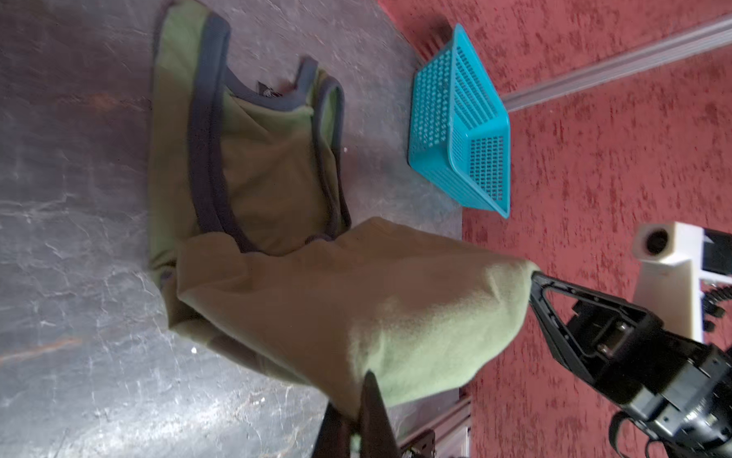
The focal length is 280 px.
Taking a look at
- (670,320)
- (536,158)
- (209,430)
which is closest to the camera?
(670,320)

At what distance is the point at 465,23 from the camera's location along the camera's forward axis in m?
0.569

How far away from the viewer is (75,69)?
0.642 ft

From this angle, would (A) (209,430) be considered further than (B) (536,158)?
No

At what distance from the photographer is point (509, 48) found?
0.625m

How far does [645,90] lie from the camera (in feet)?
2.046

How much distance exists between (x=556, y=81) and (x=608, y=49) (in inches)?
4.15

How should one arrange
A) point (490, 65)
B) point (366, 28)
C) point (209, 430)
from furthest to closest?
point (490, 65), point (366, 28), point (209, 430)

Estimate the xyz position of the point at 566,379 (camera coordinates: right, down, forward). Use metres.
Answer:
(0.440, 0.310, 0.623)

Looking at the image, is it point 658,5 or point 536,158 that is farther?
point 536,158

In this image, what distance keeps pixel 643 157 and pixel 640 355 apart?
0.585 m

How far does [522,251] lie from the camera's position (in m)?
0.722

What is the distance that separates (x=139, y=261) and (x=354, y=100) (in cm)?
35.0

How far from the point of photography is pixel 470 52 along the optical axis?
0.542 m

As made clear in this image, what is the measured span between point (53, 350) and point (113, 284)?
0.163 ft

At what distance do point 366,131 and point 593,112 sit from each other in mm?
587

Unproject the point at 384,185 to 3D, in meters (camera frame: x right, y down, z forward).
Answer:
(0.031, -0.071, 0.490)

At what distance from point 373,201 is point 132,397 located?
0.361 metres

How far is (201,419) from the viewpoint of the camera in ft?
0.809

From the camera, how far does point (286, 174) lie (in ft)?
1.097

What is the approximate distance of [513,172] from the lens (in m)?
0.766

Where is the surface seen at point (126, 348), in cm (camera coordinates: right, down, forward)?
(-19.0, 8.9, 21.0)

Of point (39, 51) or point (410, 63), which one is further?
point (410, 63)
